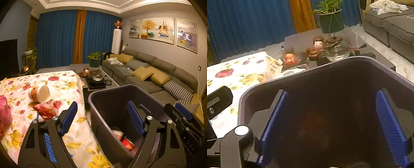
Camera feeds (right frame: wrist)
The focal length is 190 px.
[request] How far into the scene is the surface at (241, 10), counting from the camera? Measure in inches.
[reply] around 116.1 in
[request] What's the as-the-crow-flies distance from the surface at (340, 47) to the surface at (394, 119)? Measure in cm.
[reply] around 94.4 cm
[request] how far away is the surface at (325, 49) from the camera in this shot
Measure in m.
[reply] around 1.018 m
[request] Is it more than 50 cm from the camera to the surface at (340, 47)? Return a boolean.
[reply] true
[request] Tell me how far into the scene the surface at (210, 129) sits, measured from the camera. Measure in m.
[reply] around 0.102 m
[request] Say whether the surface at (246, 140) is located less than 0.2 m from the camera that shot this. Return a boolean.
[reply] true
